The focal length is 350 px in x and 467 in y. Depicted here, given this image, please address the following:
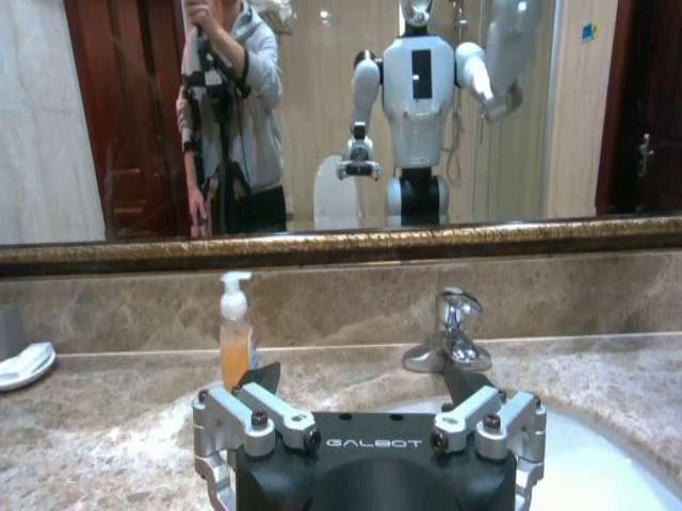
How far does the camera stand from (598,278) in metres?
0.57

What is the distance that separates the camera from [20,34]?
827mm

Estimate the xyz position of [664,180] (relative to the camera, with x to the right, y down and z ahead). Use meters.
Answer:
(1.248, -0.231, 1.360)

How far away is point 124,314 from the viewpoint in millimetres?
598

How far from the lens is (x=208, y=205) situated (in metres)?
1.45

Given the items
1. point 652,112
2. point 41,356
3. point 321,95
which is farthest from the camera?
point 321,95

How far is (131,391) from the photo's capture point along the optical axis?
51.9 cm

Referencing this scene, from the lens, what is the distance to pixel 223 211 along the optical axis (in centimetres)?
144.8

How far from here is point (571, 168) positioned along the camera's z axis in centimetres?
179.2

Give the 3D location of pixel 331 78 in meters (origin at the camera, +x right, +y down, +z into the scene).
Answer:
(-0.098, -1.005, 2.580)

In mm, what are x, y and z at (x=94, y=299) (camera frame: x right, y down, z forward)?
(-428, 52, 593)

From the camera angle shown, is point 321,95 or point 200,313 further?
point 321,95

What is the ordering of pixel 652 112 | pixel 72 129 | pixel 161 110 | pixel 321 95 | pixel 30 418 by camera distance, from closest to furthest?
pixel 30 418 < pixel 72 129 < pixel 652 112 < pixel 161 110 < pixel 321 95

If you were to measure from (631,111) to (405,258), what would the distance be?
4.889 feet

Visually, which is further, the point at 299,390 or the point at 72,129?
the point at 72,129

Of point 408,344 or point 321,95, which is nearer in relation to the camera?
point 408,344

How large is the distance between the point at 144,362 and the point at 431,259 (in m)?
0.50

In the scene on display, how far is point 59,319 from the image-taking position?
0.60m

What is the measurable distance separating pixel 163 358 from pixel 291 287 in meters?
0.24

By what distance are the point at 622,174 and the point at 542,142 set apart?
58.3cm

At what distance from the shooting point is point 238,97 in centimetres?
133.8

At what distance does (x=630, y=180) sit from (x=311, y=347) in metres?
1.61

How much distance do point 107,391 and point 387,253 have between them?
1.501 feet
